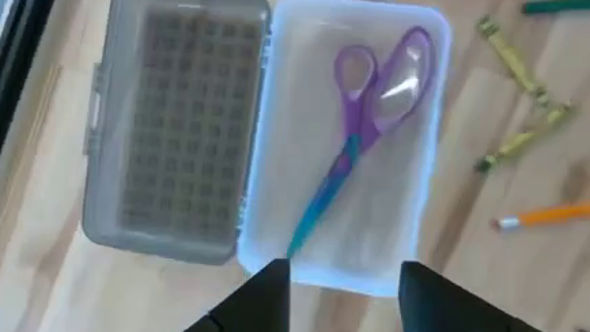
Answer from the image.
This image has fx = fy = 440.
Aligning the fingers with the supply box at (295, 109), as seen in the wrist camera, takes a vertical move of 0.008 m up.
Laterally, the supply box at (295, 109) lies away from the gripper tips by 0.025 m to the left.
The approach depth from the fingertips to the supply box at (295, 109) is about 0.272 m.
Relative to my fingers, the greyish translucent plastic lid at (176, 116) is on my left.
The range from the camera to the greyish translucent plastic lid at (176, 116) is 0.376 m.
